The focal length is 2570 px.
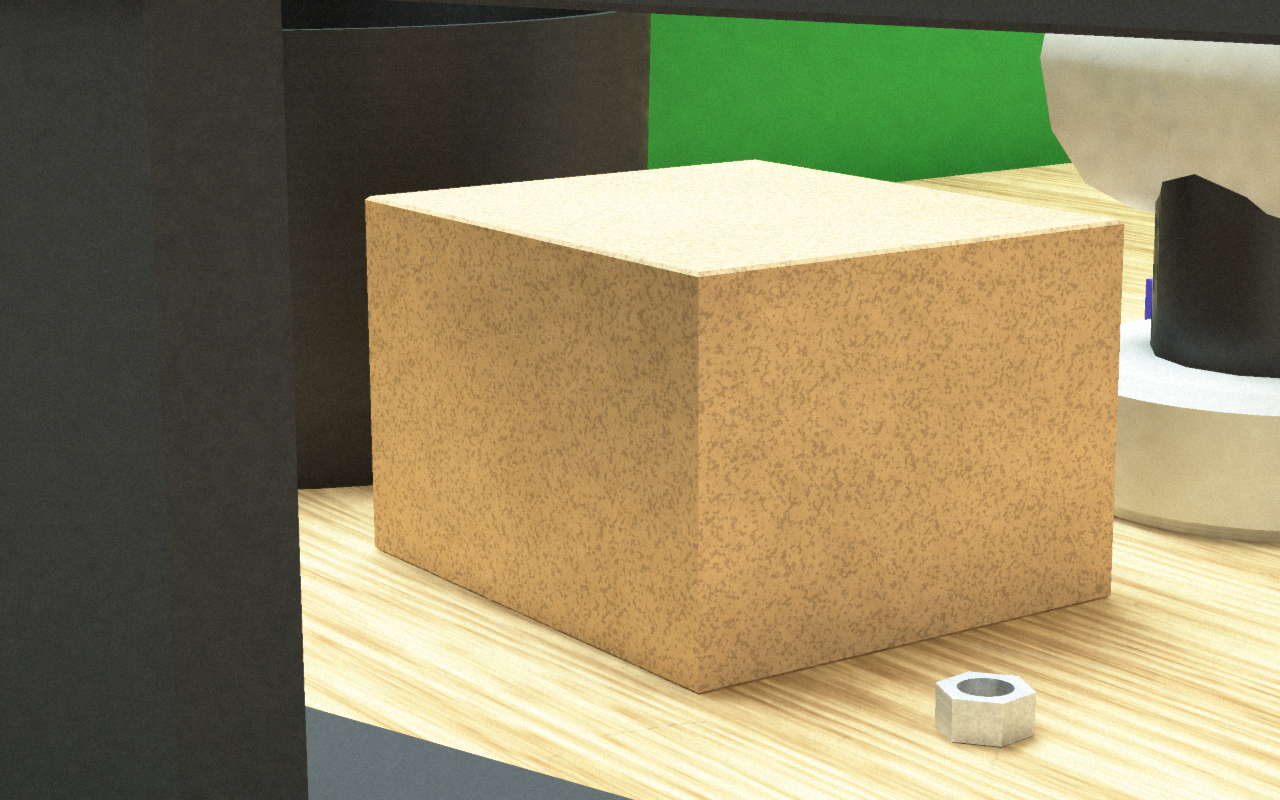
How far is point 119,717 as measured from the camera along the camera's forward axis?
366 millimetres

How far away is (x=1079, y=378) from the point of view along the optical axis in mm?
535

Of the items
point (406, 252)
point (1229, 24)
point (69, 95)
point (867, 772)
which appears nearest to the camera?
point (1229, 24)

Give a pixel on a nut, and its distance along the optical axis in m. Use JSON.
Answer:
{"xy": [985, 709], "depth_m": 0.462}

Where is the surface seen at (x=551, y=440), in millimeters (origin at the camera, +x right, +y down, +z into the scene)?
(-18, 8, 522)

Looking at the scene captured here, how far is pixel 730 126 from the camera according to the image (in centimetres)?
113.8

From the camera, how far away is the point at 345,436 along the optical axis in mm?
646

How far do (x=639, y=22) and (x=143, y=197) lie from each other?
0.36 meters

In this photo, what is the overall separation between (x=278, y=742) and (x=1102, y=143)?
323mm

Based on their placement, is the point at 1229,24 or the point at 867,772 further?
the point at 867,772

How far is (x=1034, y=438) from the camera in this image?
1.740ft

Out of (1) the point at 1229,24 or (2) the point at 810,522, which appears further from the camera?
(2) the point at 810,522

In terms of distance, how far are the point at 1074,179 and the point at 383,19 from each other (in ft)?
1.61

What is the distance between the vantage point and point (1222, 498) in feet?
1.94

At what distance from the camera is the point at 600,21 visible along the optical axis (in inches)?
26.28

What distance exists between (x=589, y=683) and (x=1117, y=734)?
10.2cm

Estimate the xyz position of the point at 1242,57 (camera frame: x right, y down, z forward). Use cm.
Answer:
(13.6, -7.7, 57.8)

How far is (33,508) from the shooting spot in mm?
369
